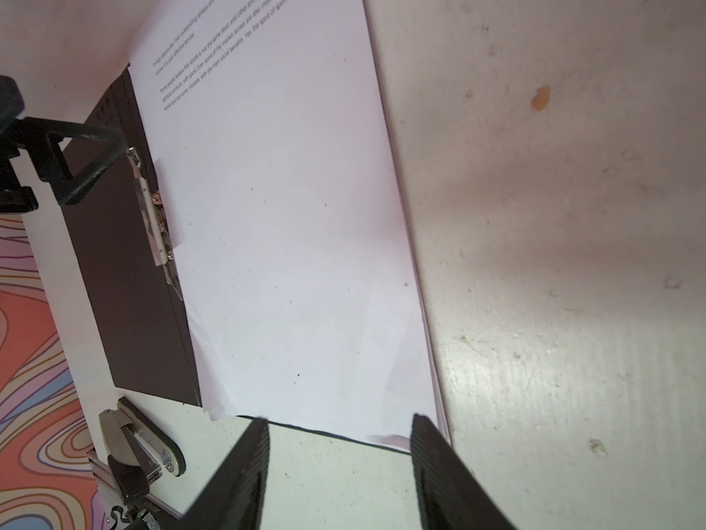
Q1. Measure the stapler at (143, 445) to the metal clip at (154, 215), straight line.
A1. Roughly 292 millimeters.

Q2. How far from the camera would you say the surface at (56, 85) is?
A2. Roughly 336 millimeters from the viewpoint.

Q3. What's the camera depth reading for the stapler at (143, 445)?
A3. It's 365 millimeters away.

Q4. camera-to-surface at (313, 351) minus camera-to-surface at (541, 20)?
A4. The surface at (313, 351) is farther by 89 millimeters.

